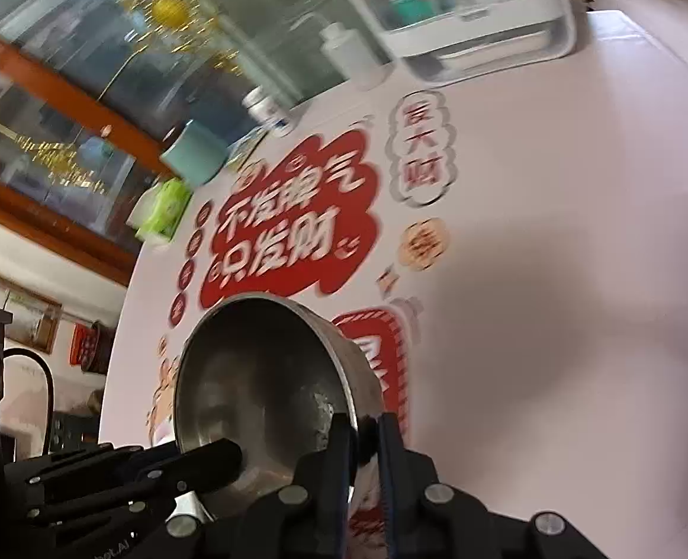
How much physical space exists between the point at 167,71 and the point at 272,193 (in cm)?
41.5

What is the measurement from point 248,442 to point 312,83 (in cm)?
71.2

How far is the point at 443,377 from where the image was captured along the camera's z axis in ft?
0.94

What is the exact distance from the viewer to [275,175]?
0.58 meters

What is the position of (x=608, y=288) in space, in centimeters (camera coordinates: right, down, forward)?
(21.3, 0.0, 23.6)

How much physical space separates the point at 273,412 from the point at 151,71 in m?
0.79

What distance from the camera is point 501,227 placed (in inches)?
12.42

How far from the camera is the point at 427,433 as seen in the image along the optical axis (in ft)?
0.89

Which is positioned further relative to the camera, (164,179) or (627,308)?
(164,179)

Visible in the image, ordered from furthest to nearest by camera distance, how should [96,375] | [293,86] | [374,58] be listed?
[96,375] → [293,86] → [374,58]

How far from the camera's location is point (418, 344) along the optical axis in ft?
1.03

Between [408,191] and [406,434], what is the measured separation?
261 millimetres

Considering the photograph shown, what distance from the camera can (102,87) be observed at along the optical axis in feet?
2.03

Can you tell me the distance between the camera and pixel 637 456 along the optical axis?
17.1 centimetres

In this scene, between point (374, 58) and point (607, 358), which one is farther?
point (374, 58)

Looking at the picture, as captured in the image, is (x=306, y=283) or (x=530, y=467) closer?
(x=530, y=467)

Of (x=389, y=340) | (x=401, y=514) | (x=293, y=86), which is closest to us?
(x=401, y=514)

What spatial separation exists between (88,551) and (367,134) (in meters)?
0.53

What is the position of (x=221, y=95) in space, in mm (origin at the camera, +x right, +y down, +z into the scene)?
(-268, -411, 690)

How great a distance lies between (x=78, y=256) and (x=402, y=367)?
1.50 m

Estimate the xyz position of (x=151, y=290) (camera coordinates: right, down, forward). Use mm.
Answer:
(-406, 12, 689)

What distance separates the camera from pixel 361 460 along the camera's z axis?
4.11 inches

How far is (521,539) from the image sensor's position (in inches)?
2.24
